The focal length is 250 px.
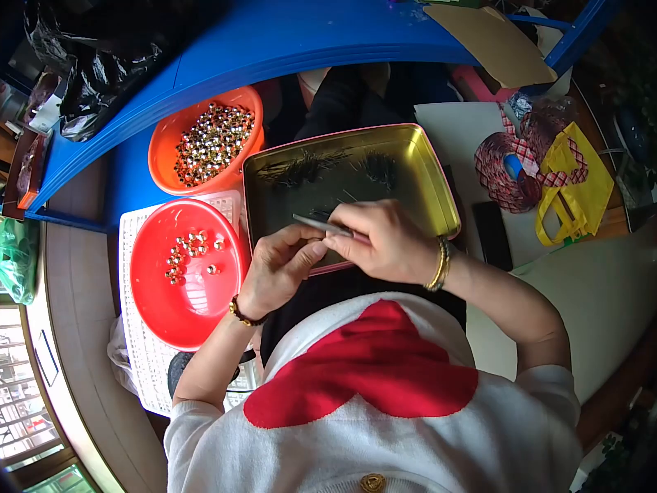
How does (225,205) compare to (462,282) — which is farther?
(225,205)

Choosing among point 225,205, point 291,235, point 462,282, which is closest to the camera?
point 462,282

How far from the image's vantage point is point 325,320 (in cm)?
28.9

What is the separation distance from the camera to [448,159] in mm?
523

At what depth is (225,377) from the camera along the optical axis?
0.883 ft

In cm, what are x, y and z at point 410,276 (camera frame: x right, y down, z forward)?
(7.4, 2.7, 21.8)

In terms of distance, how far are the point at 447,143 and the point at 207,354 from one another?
0.638 metres

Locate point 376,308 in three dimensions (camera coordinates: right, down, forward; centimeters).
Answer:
(5.5, 7.0, 27.8)

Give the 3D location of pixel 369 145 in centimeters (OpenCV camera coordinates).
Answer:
(7.3, -17.9, 41.6)

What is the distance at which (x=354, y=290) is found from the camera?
32.4 centimetres

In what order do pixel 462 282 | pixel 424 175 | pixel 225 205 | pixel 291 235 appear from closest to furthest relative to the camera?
pixel 462 282
pixel 291 235
pixel 424 175
pixel 225 205

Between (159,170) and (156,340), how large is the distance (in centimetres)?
49.3

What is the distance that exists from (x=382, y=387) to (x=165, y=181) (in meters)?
0.695

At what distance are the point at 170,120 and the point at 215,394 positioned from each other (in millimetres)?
750

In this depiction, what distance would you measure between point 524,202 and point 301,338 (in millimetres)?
562

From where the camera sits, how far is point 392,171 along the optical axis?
0.395 m

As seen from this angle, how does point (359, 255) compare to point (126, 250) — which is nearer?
point (359, 255)

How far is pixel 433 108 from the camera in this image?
53.9 cm

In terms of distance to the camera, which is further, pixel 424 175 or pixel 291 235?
pixel 424 175

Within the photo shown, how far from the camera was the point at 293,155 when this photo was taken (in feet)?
1.376

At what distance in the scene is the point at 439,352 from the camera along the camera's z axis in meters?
0.233

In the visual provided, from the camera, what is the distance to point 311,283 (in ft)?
1.157

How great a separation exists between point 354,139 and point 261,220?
21.6 cm
